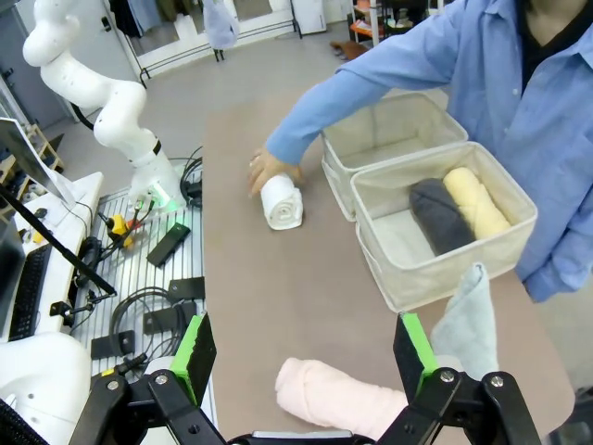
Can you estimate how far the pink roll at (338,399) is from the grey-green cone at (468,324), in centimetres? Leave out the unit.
20.1
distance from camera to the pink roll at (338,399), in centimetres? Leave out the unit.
42.3
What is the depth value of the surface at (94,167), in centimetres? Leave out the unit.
283.0
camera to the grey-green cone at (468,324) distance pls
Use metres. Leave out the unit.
0.387
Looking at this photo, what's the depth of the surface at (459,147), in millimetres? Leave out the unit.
591
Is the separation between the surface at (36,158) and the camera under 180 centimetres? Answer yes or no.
yes
